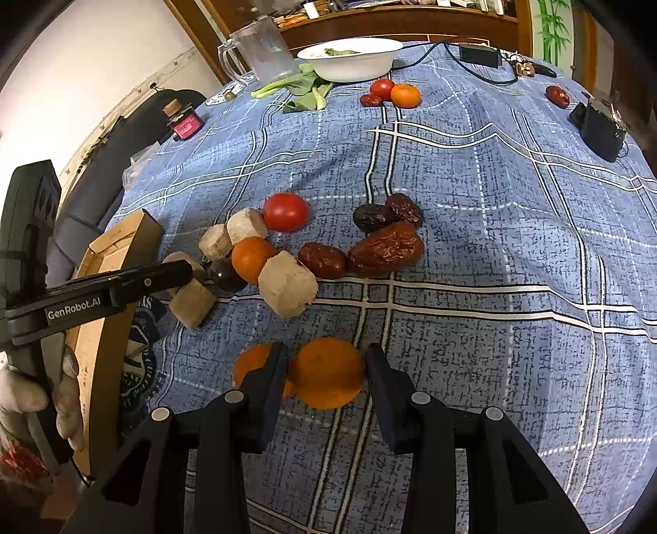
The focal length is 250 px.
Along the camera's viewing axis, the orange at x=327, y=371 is 10.3 cm out.
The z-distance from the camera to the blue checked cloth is 10.3 cm.
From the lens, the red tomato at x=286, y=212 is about 16.9 cm away.
